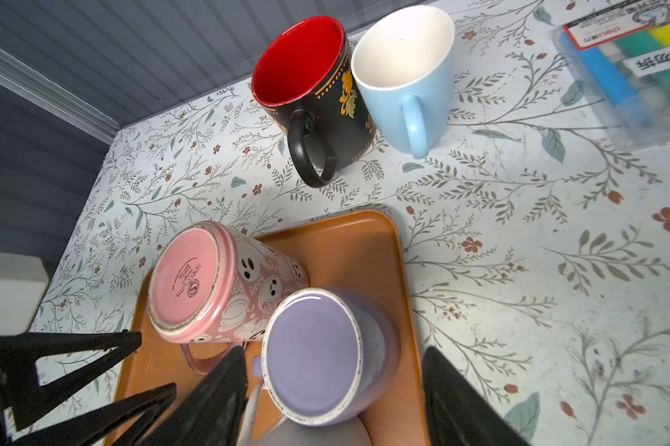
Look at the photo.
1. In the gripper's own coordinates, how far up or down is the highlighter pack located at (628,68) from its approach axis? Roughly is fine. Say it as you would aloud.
up ten centimetres
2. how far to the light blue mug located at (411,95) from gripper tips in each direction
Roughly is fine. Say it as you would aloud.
right six centimetres, then up eight centimetres, then forward fifteen centimetres
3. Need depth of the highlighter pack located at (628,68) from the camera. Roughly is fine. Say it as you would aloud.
twenty-one centimetres
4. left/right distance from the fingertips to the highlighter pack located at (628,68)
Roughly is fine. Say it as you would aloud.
right twenty-four centimetres
